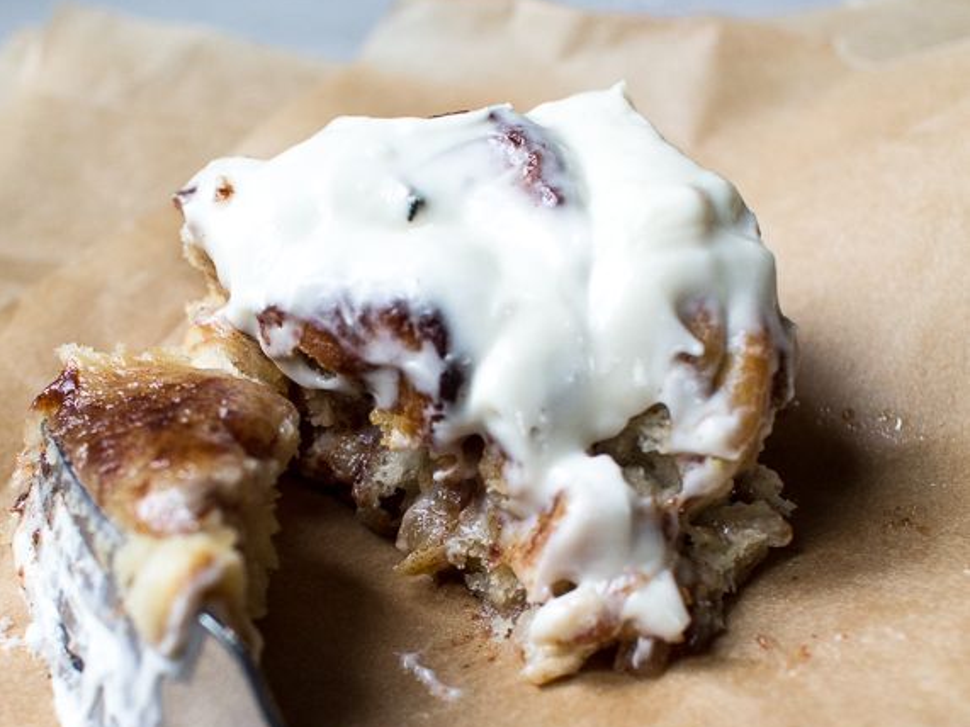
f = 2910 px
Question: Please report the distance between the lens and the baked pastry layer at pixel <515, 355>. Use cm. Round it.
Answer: 37 cm

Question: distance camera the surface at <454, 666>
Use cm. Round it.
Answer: 38 cm

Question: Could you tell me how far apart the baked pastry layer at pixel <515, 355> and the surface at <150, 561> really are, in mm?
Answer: 55 mm

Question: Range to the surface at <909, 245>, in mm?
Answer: 428 mm

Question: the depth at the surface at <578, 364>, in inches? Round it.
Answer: 15 in

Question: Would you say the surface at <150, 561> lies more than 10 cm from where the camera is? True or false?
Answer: true

